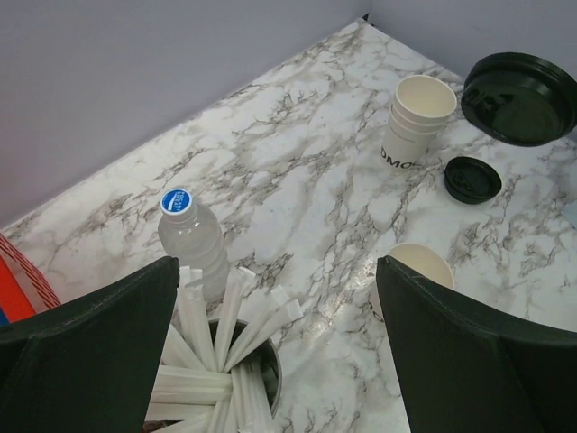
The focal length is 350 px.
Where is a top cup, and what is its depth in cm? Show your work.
Location: (425, 99)
Opposite edges: (395, 90), (454, 109)
Span in the image = √((454 - 395)² + (109 - 90)²) = 62 px
True span ≈ 8.7 cm
Distance from the camera = focal length × true span / span in the image = 350 × 8.7 / 62 = 49.1 cm
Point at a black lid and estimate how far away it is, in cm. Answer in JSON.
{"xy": [519, 98], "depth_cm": 26.1}
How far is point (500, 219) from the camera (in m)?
0.574
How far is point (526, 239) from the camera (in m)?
0.558
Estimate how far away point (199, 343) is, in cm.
31.4
